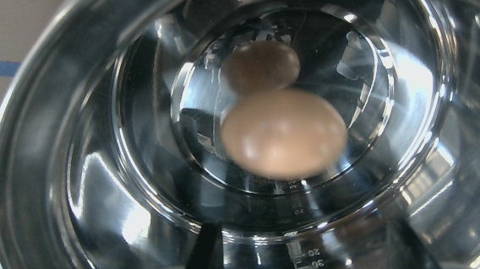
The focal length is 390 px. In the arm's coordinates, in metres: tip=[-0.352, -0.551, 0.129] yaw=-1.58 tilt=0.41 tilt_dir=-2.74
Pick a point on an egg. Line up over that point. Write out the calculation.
Egg: at (286, 133)
Going straight down, the gripper lands at: (278, 160)
Gap right in the picture ≈ 0.006 m
Gap up in the picture ≈ 0.010 m
Picture right, in the arm's axes = (cos(yaw), sin(yaw)) = (cos(-1.58), sin(-1.58)) = (-0.009, -1.000)
Picture up, in the arm's axes = (-sin(yaw), cos(yaw)) = (1.000, -0.009)
Move = gap right × picture right + gap up × picture up = 0.006 × (-0.009, -1.000) + 0.010 × (1.000, -0.009) = (0.010, -0.006) m
New position = tip + move = (-0.352, -0.551) + (0.010, -0.006) = (-0.342, -0.557) m
Distance to move = √(0.010² + (-0.006)²) = 0.012 m
Already lined up (within 0.02 m)? 0.012 < 0.02, so yes
